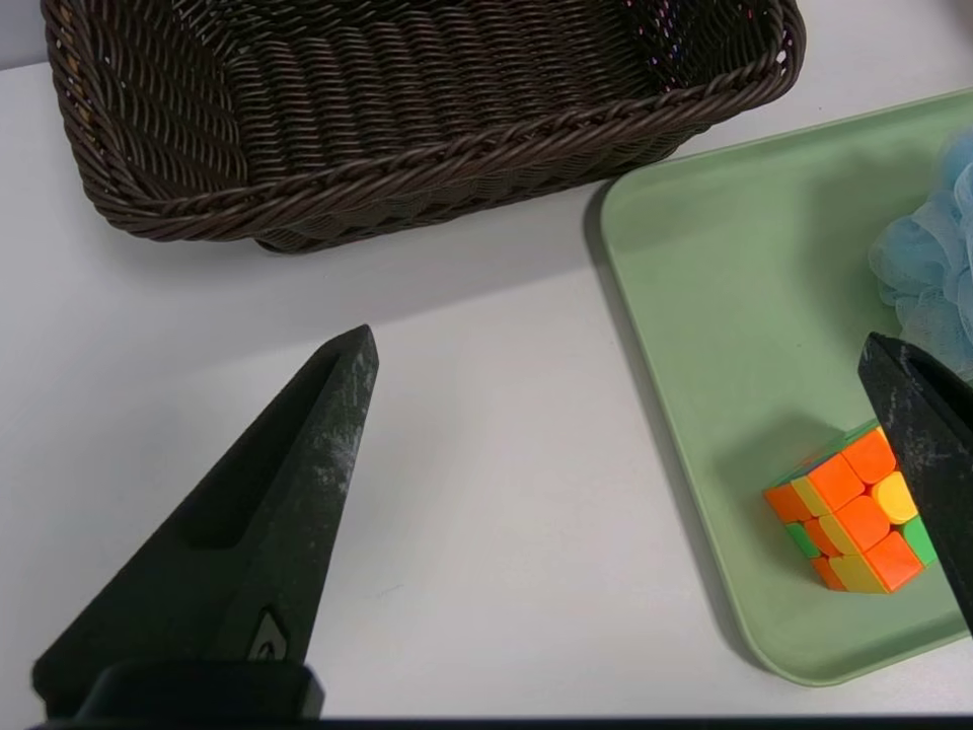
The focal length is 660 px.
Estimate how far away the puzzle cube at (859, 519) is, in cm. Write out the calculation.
True size ≈ 5.8 cm
Edges: (817, 456), (904, 584)
Size in pixels = √((904 − 817)² + (584 − 456)²) = 155 px
Distance = focal length × true size / size in pixels = 660 × 5.8 / 155 = 24.7 cm
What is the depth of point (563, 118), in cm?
26.1
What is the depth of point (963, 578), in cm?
9.3
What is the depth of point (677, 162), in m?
0.36
